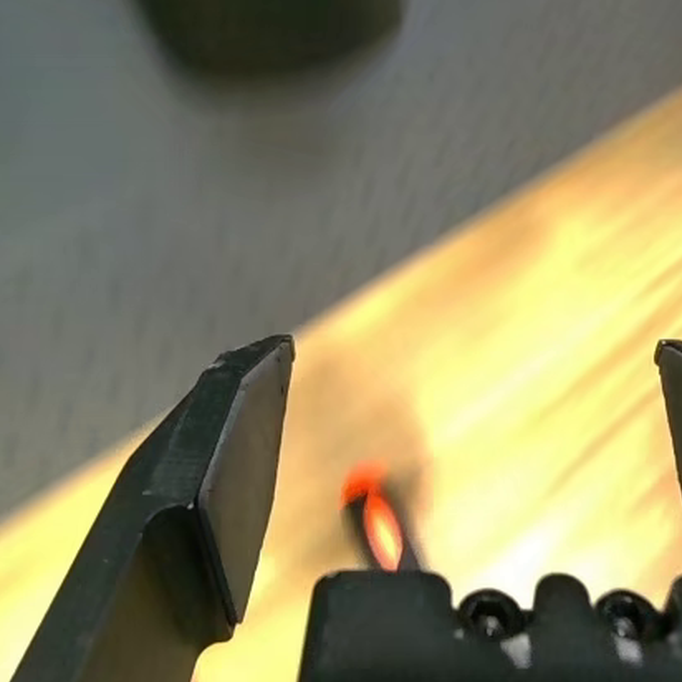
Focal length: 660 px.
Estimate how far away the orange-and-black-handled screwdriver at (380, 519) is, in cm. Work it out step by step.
True span ≈ 2.3 cm
Edges: (350, 530), (403, 512)
Span in pixels = √((403 − 350)² + (530 − 512)²) = 56 px
Distance from the camera = focal length × true span ÷ span in pixels = 660 × 2.3 ÷ 56 = 27.1 cm
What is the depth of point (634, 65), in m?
0.393
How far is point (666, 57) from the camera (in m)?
0.410
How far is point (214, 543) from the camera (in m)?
0.085
